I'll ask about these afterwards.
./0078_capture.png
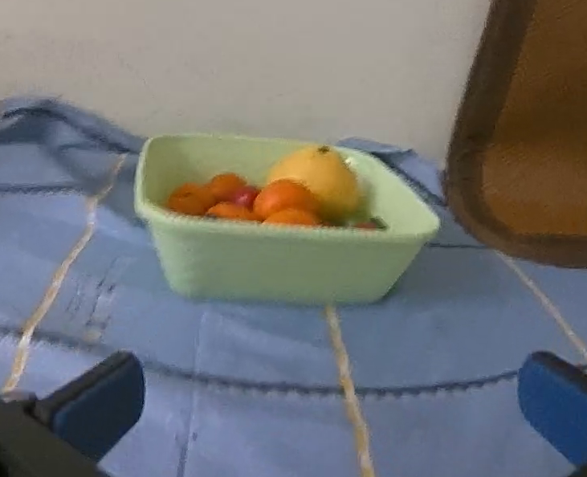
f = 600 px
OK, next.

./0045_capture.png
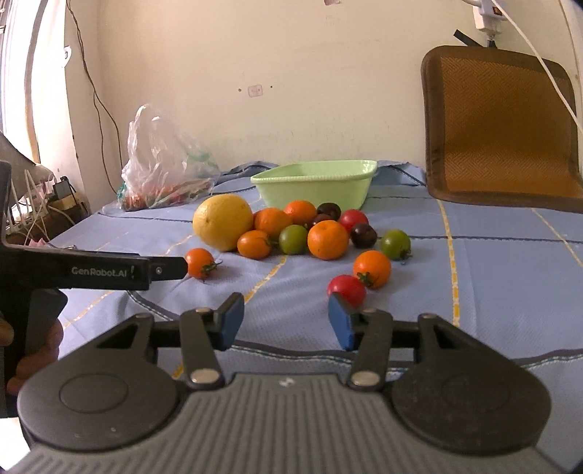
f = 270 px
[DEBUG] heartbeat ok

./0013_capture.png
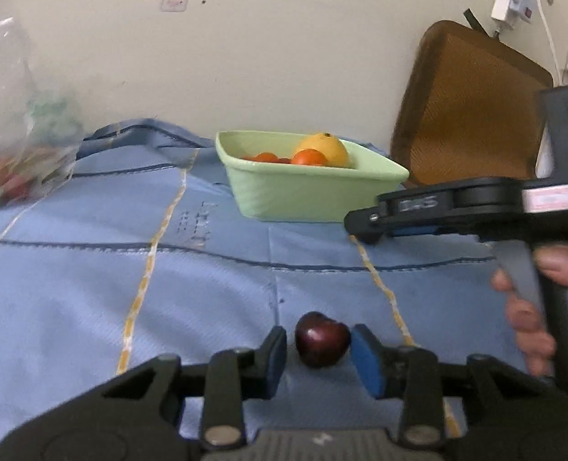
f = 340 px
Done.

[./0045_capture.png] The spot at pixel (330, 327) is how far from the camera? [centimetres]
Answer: Approximately 16.5 centimeters.
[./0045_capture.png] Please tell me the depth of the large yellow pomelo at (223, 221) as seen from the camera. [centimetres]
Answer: Close to 26.6 centimeters.
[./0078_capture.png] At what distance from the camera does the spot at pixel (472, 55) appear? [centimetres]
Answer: 49.8 centimeters.
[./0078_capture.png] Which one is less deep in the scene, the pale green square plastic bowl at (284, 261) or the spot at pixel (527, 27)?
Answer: I'd say the pale green square plastic bowl at (284, 261).
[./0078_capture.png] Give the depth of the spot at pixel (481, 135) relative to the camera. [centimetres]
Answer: Estimated at 52.0 centimeters.
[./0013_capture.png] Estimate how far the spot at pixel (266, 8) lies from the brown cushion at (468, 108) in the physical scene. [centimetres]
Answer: Best guess: 34.6 centimeters.
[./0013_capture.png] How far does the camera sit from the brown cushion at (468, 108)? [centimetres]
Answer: It's 46.6 centimeters away.
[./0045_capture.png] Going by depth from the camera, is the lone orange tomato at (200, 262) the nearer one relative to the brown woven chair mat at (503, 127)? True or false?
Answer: True.
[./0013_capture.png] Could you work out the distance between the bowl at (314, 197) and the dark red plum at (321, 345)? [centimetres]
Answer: Best guess: 15.2 centimeters.
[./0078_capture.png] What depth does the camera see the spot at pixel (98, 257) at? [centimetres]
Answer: Depth: 34.5 centimeters.
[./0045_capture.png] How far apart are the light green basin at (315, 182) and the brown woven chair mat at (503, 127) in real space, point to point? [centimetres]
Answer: Roughly 38.1 centimeters in a straight line.
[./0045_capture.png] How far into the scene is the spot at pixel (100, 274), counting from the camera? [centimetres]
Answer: It's roughly 12.4 centimeters from the lens.
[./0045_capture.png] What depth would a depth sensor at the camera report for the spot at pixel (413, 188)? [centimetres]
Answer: The spot at pixel (413, 188) sits about 43.7 centimeters away.
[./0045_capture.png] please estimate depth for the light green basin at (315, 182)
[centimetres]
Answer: I'd estimate 33.0 centimeters.
